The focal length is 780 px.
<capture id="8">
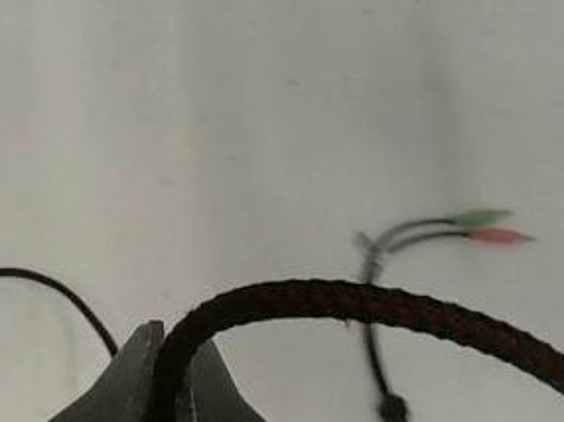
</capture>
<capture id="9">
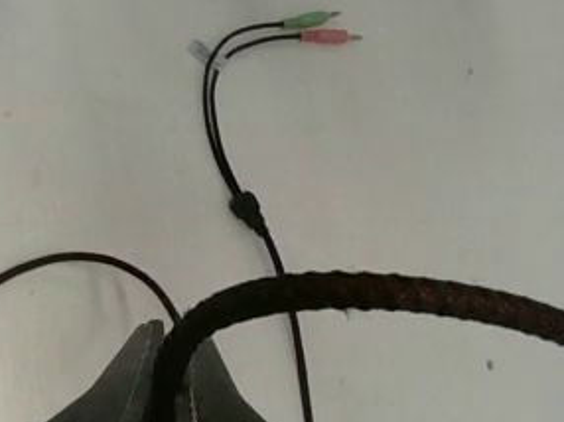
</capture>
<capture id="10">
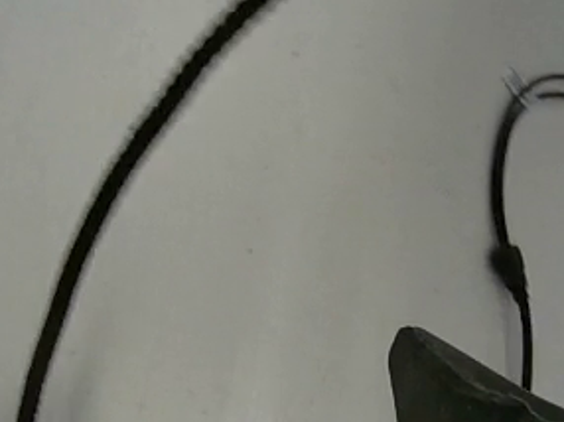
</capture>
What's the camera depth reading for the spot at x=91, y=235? 12 in
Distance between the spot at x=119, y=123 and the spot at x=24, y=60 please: 2 in
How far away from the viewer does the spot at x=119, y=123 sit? 13 in
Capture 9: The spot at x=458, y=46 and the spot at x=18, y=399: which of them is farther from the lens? The spot at x=458, y=46
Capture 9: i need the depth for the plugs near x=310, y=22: 20 in
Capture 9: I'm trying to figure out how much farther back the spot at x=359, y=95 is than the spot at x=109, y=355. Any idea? 5 in
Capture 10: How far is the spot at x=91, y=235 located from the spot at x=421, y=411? 8 in
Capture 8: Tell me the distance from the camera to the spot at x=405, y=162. 20 in
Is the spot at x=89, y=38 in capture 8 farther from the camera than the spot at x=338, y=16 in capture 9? No
